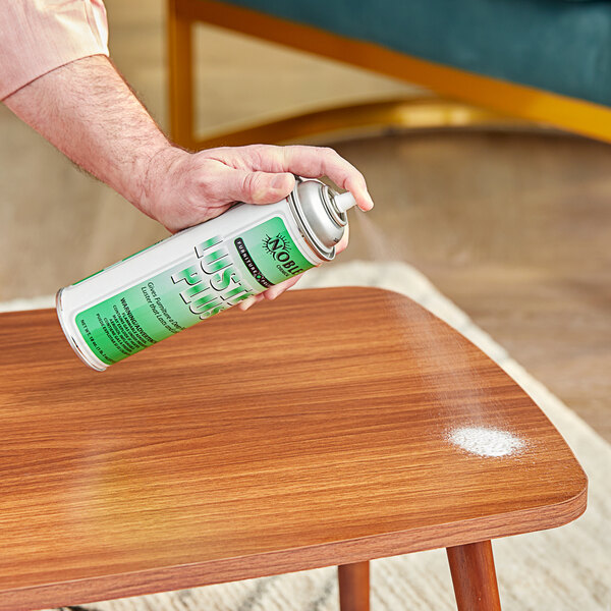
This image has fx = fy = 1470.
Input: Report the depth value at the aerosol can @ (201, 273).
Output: about 1104 millimeters
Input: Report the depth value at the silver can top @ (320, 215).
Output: about 1073 millimeters
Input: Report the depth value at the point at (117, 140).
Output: about 1259 millimeters
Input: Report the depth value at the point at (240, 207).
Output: about 1106 millimeters
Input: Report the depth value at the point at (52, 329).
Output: about 1275 millimeters
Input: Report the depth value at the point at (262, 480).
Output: about 1039 millimeters
